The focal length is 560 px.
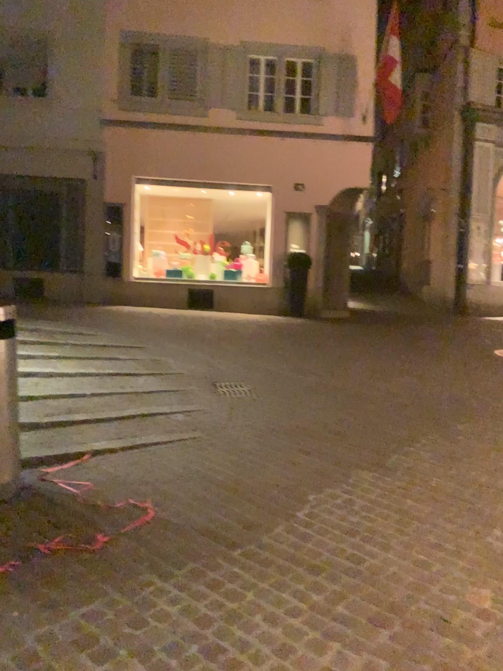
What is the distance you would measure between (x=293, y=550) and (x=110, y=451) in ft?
6.01

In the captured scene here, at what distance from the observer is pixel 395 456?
418 cm

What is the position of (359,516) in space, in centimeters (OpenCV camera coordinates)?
(64, 110, 327)

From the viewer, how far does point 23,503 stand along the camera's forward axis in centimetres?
339

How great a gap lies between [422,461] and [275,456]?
1.07 meters

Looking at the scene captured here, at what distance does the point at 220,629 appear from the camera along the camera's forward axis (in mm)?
2307

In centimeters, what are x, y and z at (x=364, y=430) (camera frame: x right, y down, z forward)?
(97, 87, 475)

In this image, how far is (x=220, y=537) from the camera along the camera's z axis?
9.96 ft

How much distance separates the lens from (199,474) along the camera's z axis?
12.6 ft

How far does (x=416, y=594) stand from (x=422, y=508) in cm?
89

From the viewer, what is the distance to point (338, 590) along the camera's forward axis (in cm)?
257

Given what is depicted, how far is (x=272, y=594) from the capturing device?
8.31ft

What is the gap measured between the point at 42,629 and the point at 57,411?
8.56ft

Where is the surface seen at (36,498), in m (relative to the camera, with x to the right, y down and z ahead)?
(-1.32, 1.05, 3.45)

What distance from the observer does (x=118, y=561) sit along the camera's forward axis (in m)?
2.81

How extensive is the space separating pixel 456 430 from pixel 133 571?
3054 millimetres

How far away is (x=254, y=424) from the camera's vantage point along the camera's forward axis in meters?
4.84
